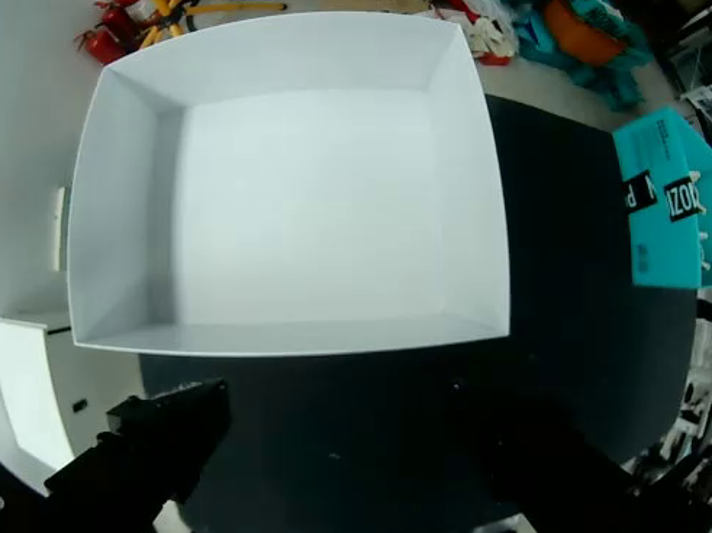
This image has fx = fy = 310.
Distance of the spot at pixel (403, 226) from the lens?
A. 0.239 meters
B. 0.353 meters
C. 0.110 meters
D. 0.162 meters
Answer: B
What depth would a depth sensor at the camera report for the spot at pixel (454, 138)?
A. 1.390 meters
B. 0.492 meters
C. 0.827 meters
D. 0.292 meters
Answer: D
Figure out whether the spot at pixel (427, 526) or the spot at pixel (458, 167) is nearer the camera.
A. the spot at pixel (458, 167)
B. the spot at pixel (427, 526)
Answer: A
Work out how far the spot at pixel (280, 454) is from the camera's viewpoint.
A. 0.333 meters
B. 0.072 meters
C. 0.155 meters
D. 0.715 meters
Answer: A
How far away does the spot at pixel (445, 525) sit from the point where this was shot?
A. 2.115 meters
B. 1.155 meters
C. 0.630 meters
D. 0.344 meters
Answer: D
Camera distance of the spot at pixel (151, 329)?
A. 0.177 meters
B. 0.107 meters
C. 0.064 meters
D. 0.295 meters
Answer: D
